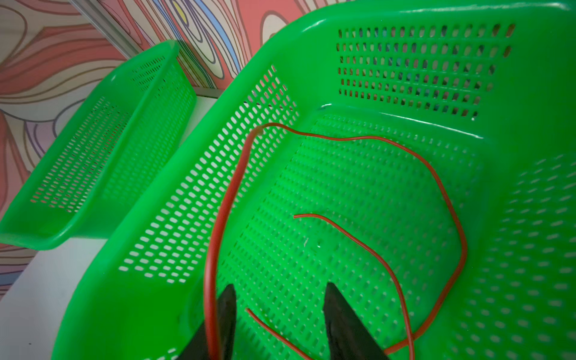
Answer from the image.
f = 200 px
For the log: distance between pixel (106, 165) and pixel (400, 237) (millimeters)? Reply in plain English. The Euclidean distance from pixel (106, 165) to pixel (400, 237) measures 341mm.
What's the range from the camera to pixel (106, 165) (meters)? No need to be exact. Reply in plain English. Pixel (106, 165) sits 0.26m from the camera.
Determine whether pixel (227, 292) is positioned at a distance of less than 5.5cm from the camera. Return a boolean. false
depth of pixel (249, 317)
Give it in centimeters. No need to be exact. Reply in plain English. The z-distance from the camera to pixel (249, 317) is 19cm.
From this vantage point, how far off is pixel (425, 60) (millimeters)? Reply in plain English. Relative to the camera, pixel (425, 60) sits at a depth of 177mm.
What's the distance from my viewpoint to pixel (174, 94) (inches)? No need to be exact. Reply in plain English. Looking through the camera, pixel (174, 94) is about 14in away.
